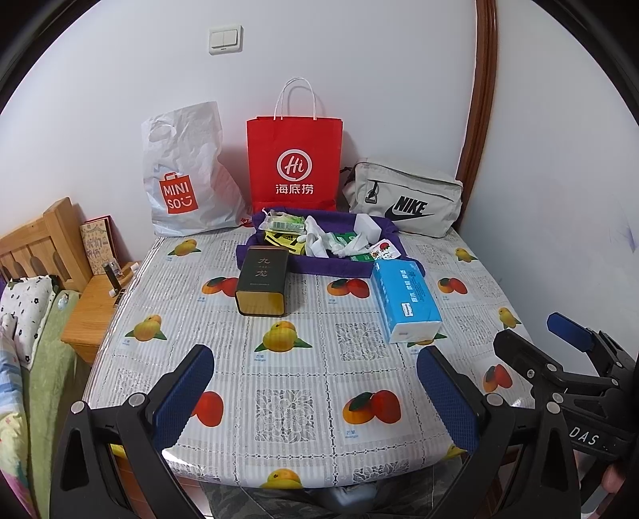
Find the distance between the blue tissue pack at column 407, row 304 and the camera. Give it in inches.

14.7

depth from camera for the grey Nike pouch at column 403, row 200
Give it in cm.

60.6

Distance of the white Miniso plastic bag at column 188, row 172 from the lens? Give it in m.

0.444

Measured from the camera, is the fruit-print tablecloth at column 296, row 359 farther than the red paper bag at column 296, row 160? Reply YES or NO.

NO

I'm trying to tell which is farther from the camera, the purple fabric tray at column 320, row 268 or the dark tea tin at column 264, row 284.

purple fabric tray

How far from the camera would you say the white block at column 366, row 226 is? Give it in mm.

571

